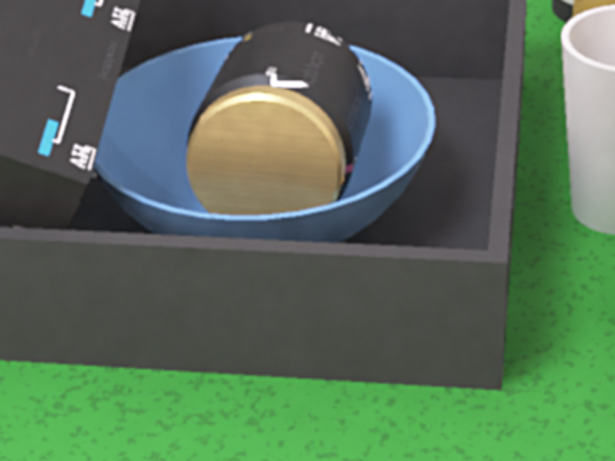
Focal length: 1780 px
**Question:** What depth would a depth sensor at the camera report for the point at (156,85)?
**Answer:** Roughly 100.4 cm from the viewpoint.

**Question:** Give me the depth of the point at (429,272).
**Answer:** The camera is 81.8 cm from the point at (429,272).

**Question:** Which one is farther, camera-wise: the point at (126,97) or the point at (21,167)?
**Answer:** That's the point at (126,97).

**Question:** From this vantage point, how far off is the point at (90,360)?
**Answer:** About 87.6 cm from the camera.

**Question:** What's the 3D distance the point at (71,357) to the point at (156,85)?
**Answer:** 19.5 cm or so.

